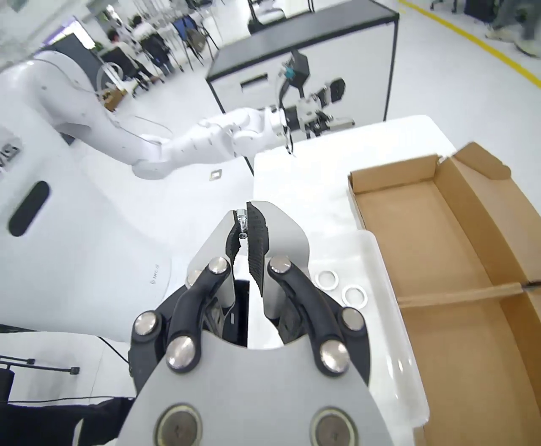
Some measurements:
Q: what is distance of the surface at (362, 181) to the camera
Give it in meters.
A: 0.522 meters
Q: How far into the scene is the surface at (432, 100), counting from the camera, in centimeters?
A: 158.4 centimeters
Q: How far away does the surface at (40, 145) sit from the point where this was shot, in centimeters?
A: 23.9 centimeters
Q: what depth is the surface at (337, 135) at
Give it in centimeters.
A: 70.0 centimeters
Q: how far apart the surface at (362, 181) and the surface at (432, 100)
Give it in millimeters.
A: 1809 millimeters
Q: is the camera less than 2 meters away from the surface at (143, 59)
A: no
